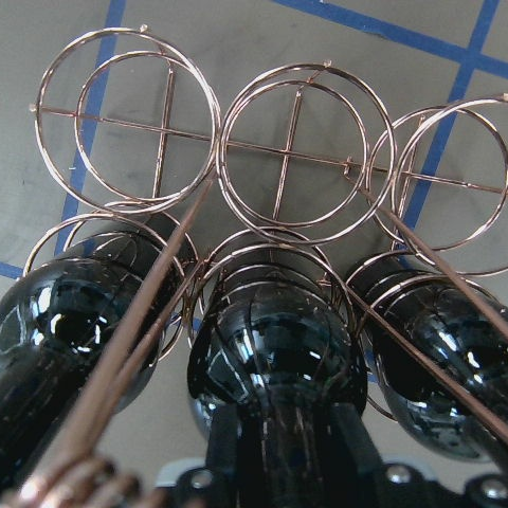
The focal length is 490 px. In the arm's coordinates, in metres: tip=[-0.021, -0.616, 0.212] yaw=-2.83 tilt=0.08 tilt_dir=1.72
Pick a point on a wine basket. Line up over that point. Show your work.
Wine basket: at (129, 105)
Where the gripper would land: (268, 284)
Error right in the picture ≈ -0.095 m
Error up in the picture ≈ 0.130 m
Picture right, in the arm's axes = (cos(yaw), sin(yaw)) = (cos(-2.83), sin(-2.83)) = (-0.952, -0.307)
Picture up, in the arm's axes = (-sin(yaw), cos(yaw)) = (0.307, -0.952)
Move = error right × picture right + error up × picture up = -0.095 × (-0.952, -0.307) + 0.130 × (0.307, -0.952) = (0.130, -0.095) m
Goal = tip + move = (-0.021, -0.616) + (0.130, -0.095) = (0.109, -0.711) m
Distance to move = √(0.130² + (-0.095)²) = 0.161 m
Lined up to begin with (within 0.02 m)? 0.161 ≥ 0.02, so no
